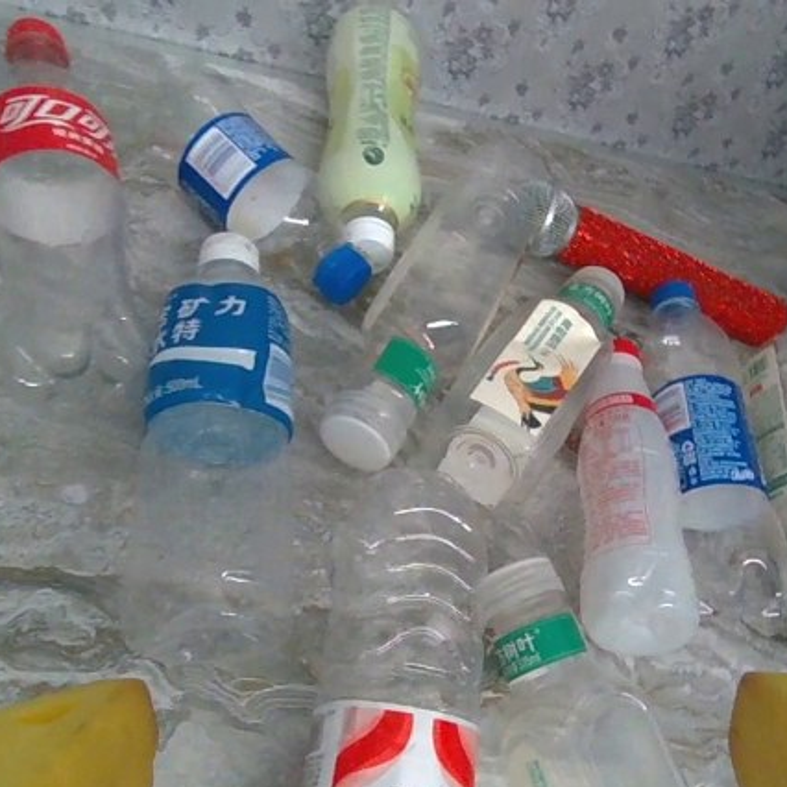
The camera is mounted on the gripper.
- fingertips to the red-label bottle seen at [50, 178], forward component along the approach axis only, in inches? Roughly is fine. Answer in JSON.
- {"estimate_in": 11}
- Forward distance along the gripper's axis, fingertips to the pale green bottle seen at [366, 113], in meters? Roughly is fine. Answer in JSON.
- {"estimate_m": 0.42}
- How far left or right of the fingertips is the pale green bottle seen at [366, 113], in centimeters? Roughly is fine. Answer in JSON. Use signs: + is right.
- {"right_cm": -5}
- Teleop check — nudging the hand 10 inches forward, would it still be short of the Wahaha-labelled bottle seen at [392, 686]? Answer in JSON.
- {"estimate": false}
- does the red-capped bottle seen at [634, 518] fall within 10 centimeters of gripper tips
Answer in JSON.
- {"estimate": false}
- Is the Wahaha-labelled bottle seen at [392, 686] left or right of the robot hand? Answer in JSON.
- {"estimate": "left"}
